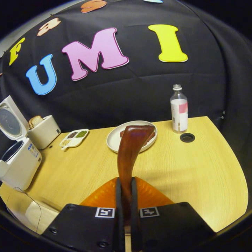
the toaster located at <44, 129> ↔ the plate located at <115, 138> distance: 48 centimetres.
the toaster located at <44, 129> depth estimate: 57 centimetres.
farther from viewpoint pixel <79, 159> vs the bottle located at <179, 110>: Pixel <79, 159>.
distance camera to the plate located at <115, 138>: 46 centimetres.
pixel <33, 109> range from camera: 68 centimetres.
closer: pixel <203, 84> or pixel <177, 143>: Pixel <177, 143>.
